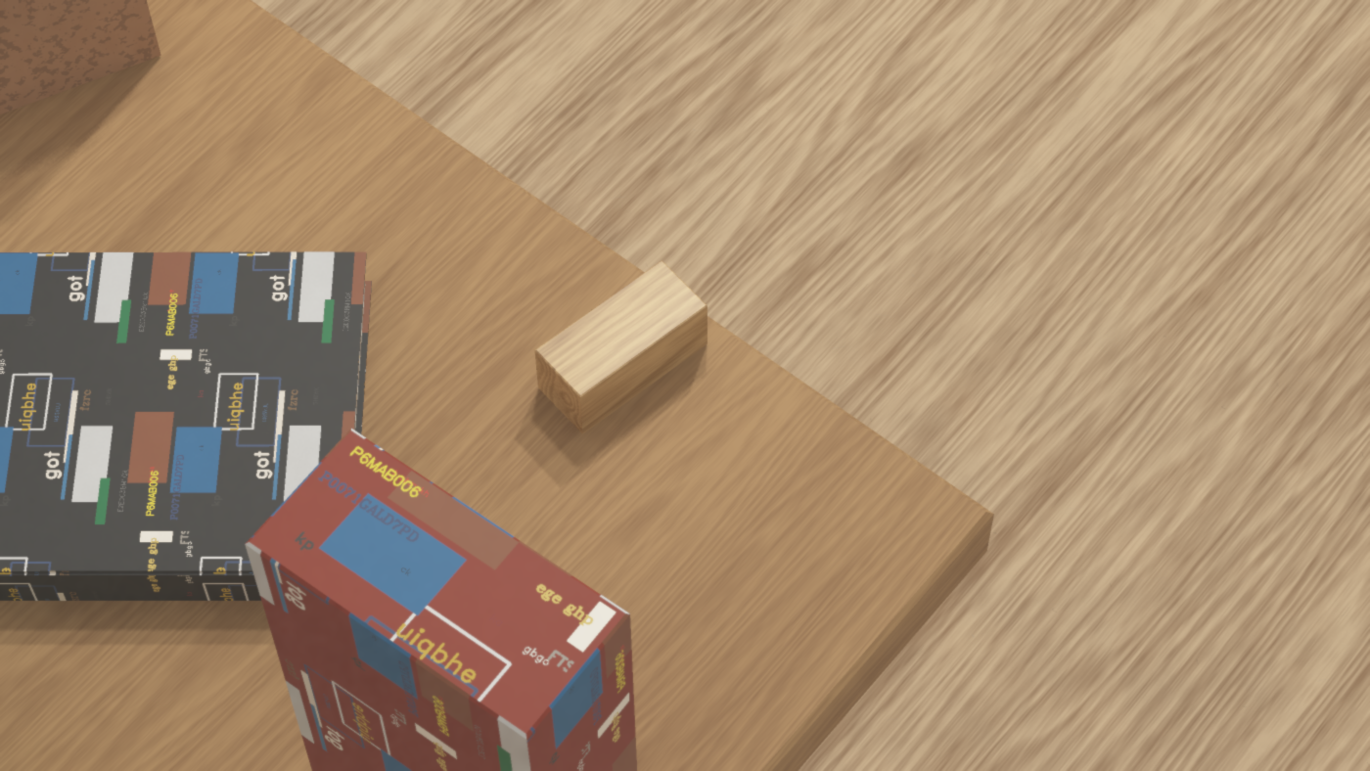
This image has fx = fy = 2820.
1. If I drew a straight line from the spot at x=448, y=611 to the block near x=621, y=346, how long would it be? Measure in cm. Digits only.
22.7
2. Measure the straight-line distance from the spot at x=72, y=260 to the spot at x=1118, y=668. Measure in cm. Digits only.
96.7
3. is the block near x=621, y=346 closer than 40 cm to the camera
(yes/no)
No.
4. Say the depth of the spot at x=448, y=611. Measure in cm. Digits only.
69.1
5. How far is the spot at x=1164, y=352 from me, looking through this camera? Measure in cm. Digits only.
186.3
6. Please tell me the depth of the spot at x=421, y=652 as seen from the camera. Measure in cm. Digits only.
68.6
7. If you stretched a string from the spot at x=378, y=764 straight to the spot at x=699, y=640, how long would it be? Measure in cm. Digits only.
13.9
